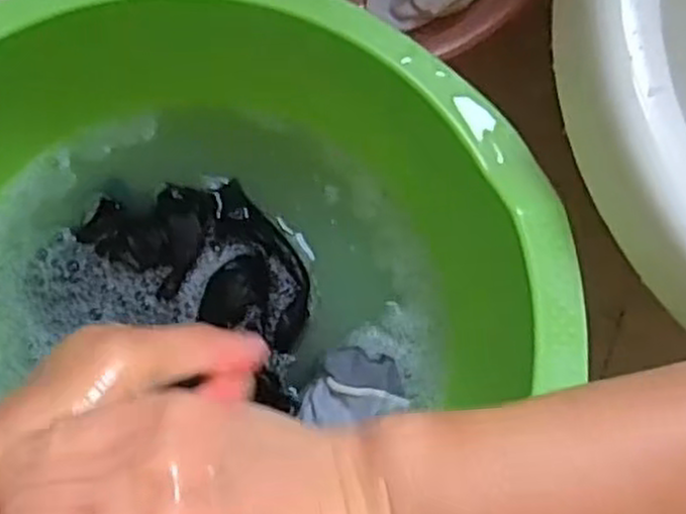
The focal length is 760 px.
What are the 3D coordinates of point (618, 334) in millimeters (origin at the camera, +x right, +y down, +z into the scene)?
(202, 58, 562)

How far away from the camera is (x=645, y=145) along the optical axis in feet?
1.110

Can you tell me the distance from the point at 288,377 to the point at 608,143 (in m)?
0.238

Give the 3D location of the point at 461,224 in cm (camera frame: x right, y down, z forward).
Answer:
(7.4, -2.0, 48.3)

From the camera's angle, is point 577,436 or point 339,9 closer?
point 577,436

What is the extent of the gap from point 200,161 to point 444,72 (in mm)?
182

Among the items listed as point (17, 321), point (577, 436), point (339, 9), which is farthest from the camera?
point (17, 321)

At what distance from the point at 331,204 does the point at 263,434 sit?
30.0 centimetres

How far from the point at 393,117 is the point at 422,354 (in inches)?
6.03

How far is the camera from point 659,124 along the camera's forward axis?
337mm

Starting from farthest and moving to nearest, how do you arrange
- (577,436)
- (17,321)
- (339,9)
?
(17,321)
(339,9)
(577,436)

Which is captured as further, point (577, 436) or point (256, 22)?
point (256, 22)

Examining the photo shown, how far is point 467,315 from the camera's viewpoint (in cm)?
47.9

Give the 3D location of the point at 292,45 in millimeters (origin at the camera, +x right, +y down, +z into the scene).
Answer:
(-33, -135, 491)

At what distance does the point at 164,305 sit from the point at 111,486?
29.4 centimetres

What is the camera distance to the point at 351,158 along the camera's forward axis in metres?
0.502

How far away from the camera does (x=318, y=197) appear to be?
50.7 cm

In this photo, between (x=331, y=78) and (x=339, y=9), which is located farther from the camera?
(x=331, y=78)

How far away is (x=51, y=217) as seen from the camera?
480 millimetres

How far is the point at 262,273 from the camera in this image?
479mm

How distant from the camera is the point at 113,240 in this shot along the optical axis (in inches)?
18.81

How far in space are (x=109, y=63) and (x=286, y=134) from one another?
119mm

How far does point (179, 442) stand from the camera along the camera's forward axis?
198mm
